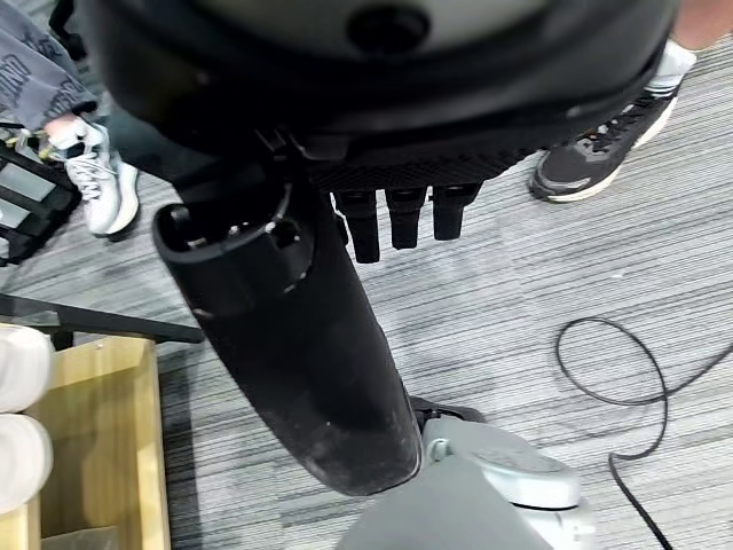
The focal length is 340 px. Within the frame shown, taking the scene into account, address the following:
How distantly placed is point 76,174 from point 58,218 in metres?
0.13

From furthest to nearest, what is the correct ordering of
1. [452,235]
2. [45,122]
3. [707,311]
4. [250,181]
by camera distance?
[45,122]
[707,311]
[452,235]
[250,181]

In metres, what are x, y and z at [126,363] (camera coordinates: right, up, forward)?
(-0.405, -0.136, 0.583)

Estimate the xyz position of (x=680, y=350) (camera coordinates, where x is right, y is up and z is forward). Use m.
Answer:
(0.444, -0.094, 0.483)

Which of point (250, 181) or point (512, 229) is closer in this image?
point (250, 181)

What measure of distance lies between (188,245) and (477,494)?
0.20 metres

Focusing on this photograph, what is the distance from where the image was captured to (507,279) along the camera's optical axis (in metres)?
0.56

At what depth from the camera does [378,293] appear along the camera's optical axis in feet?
1.96

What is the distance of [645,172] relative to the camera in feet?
1.78

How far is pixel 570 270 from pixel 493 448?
0.32m

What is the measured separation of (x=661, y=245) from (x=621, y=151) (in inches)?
6.01

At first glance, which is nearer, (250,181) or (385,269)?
(250,181)

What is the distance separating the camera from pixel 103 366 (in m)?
0.59

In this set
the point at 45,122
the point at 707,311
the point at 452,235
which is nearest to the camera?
the point at 452,235

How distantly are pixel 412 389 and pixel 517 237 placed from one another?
300 mm

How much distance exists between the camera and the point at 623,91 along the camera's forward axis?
1.99 inches

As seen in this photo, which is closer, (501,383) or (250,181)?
(250,181)

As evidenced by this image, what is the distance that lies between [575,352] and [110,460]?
736 millimetres

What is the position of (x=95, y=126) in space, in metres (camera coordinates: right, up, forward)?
(-0.621, 0.360, 0.790)

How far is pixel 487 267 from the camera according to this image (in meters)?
0.57

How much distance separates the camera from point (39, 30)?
70.4cm

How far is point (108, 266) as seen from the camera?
73.7cm

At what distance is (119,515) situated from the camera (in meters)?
0.51
